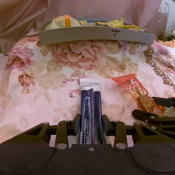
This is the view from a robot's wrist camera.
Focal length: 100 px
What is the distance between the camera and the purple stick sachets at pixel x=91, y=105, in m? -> 0.160 metres.
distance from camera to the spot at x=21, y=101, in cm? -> 17.0 centimetres.
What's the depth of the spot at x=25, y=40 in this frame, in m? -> 0.239 metres.
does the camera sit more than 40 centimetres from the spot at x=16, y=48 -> Nope.
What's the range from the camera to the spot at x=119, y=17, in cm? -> 47.1 centimetres.
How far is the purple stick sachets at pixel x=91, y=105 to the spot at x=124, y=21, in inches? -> 24.3 inches.
